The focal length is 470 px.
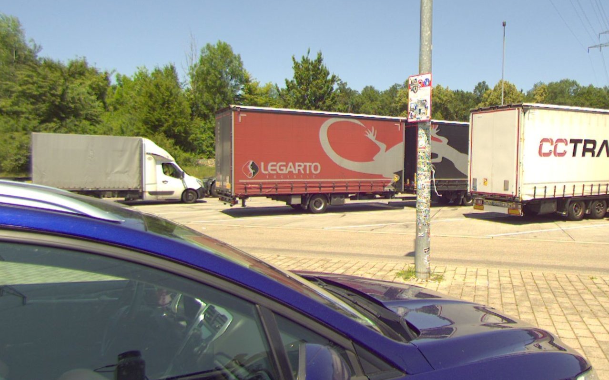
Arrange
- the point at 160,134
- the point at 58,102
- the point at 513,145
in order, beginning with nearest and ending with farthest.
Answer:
the point at 513,145
the point at 160,134
the point at 58,102

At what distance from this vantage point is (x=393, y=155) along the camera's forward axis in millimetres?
20527

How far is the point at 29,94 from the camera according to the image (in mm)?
39807

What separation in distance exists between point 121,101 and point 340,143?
108 ft

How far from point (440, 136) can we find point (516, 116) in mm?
6728

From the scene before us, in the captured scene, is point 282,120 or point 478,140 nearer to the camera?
point 478,140

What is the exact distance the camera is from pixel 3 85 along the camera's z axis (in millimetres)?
40833

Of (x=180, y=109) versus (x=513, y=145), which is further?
(x=180, y=109)

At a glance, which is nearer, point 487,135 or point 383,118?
point 487,135

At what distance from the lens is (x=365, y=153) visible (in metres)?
20.0

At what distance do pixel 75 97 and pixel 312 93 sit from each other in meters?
19.8

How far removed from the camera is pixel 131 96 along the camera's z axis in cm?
4272

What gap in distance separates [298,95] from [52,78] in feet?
65.5

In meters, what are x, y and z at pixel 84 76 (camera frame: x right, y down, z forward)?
(-20.25, -10.17, 46.39)

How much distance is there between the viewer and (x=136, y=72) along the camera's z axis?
45.9 metres

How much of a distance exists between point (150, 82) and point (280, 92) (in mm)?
11786

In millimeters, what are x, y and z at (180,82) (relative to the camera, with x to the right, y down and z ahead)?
(-11822, -10012, 47196)

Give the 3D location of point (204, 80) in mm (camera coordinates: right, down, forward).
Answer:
(-8799, -9430, 43208)

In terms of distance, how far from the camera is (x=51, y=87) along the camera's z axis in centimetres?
3844

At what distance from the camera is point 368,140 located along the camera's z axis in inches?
789

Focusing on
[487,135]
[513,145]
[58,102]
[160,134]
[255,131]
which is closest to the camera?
[513,145]

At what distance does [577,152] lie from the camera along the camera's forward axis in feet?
53.3

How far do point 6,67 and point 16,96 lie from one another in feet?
21.8
